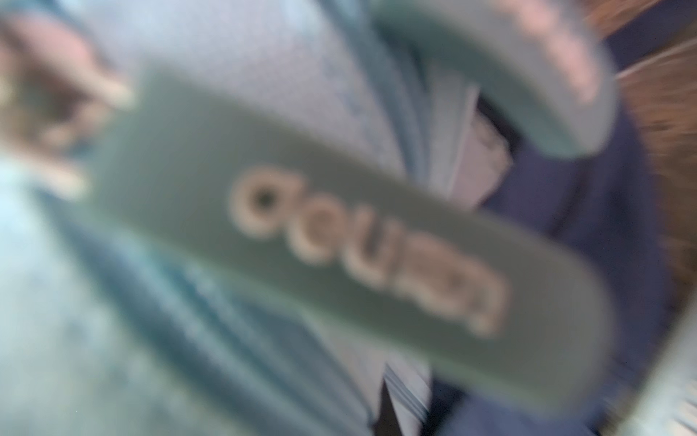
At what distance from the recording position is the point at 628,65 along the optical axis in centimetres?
13.5

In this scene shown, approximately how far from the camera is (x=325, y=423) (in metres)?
0.063

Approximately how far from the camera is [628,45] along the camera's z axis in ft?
0.447

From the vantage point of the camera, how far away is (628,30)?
137mm

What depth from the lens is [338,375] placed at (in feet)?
0.231

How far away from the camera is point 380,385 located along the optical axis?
0.243 ft

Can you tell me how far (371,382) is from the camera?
73 millimetres
